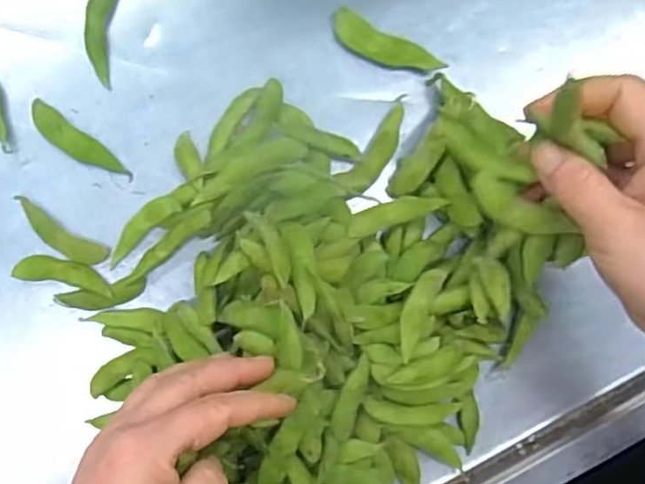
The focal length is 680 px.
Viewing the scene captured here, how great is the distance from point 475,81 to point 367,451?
0.749 feet

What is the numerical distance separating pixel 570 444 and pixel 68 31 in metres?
0.38

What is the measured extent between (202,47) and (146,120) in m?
0.05

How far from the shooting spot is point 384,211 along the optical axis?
0.40 meters

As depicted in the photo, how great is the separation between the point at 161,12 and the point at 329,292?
19.2 centimetres

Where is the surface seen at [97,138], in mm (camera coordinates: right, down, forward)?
(-132, -59, 391)

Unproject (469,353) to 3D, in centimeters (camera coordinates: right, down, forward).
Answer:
(8.0, 6.5, 39.5)

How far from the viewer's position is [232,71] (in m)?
0.41

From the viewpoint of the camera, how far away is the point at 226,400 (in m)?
0.29

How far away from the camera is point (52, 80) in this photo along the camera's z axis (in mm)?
393

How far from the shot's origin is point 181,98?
0.41 m

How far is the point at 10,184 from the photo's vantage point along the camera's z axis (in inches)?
15.20

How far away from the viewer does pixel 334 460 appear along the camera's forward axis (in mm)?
382

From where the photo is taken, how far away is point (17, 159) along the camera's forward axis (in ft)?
1.28

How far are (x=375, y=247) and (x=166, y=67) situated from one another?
6.30 inches

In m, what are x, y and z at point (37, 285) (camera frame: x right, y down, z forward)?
(-0.170, 0.025, 0.382)

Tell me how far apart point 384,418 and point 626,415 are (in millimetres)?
141

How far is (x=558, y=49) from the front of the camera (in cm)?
44.7
